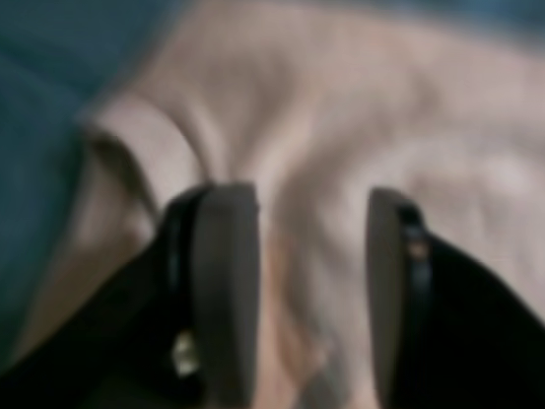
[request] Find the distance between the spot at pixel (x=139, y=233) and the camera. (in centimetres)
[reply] From the lens, the spot at pixel (x=139, y=233) is about 21.3 centimetres away.
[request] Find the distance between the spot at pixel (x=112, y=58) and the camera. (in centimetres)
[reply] From the lens, the spot at pixel (x=112, y=58) is about 24.7 centimetres away.
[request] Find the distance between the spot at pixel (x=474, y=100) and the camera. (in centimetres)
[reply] From the lens, the spot at pixel (x=474, y=100) is about 18.7 centimetres away.
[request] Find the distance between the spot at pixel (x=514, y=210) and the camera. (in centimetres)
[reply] From the lens, the spot at pixel (x=514, y=210) is about 17.0 centimetres away.
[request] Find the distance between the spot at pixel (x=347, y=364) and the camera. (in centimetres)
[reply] From the lens, the spot at pixel (x=347, y=364) is about 17.1 centimetres away.
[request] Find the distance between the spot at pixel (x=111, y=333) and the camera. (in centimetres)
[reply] From the lens, the spot at pixel (x=111, y=333) is about 7.3 centimetres away.
